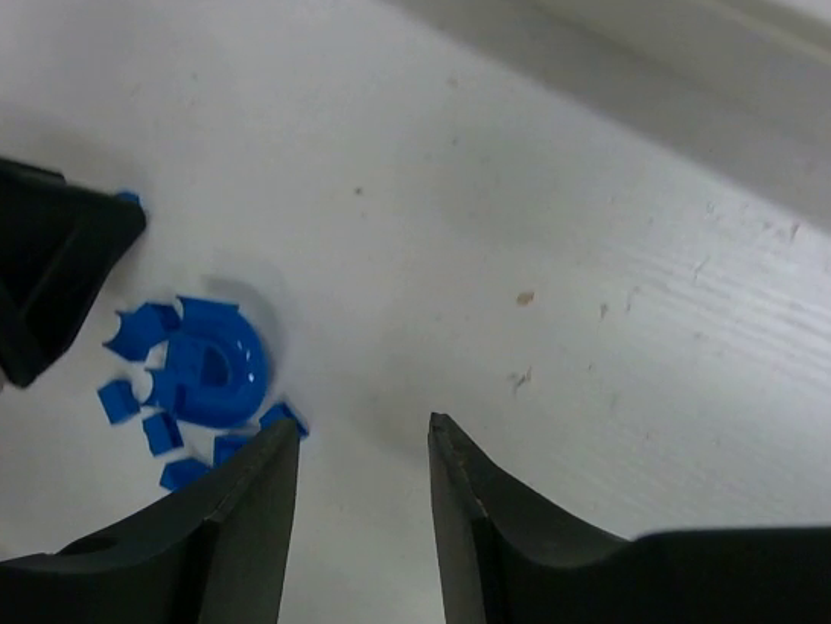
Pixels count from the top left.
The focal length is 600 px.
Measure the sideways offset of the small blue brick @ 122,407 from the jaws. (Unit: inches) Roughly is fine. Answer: 4 to the left
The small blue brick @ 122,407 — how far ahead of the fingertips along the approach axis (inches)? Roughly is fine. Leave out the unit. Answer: 2
